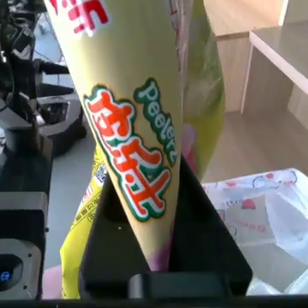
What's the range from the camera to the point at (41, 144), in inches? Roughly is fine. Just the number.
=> 28
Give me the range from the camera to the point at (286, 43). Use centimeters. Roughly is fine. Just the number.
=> 70
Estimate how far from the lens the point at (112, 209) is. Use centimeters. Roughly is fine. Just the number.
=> 8
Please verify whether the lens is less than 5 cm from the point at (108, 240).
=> No.
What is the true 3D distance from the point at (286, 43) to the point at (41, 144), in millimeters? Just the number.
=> 662
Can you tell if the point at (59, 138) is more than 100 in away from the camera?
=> No.
